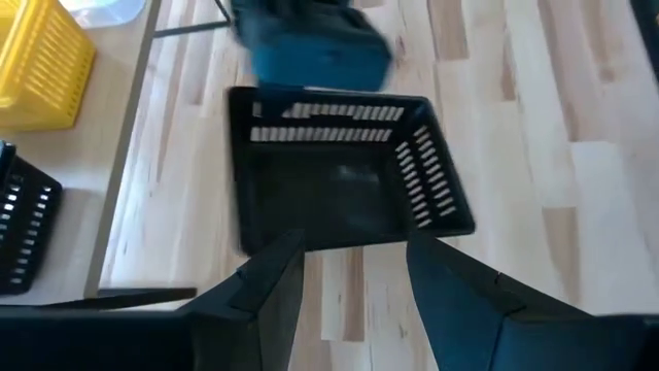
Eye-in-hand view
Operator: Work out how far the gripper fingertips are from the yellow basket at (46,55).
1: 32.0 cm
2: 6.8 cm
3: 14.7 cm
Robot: 1
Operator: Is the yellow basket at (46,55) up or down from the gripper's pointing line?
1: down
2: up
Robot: 2
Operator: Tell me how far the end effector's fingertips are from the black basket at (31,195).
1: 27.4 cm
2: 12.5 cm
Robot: 1
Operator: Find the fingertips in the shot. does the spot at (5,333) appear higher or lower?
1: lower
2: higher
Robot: 1
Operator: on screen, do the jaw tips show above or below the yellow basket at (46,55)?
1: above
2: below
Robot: 2
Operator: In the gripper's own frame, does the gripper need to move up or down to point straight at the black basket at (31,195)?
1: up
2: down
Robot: 2
